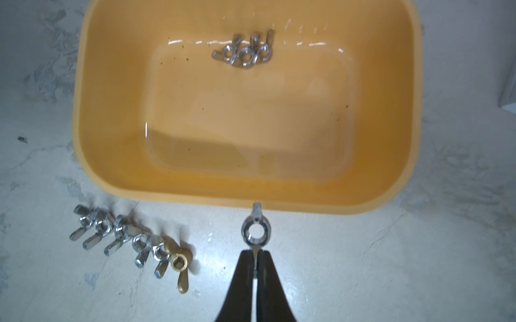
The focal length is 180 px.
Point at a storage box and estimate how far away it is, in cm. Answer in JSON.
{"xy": [106, 97], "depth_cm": 15.6}
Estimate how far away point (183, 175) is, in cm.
19.2
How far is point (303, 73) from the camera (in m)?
0.19
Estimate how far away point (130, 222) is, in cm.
19.5
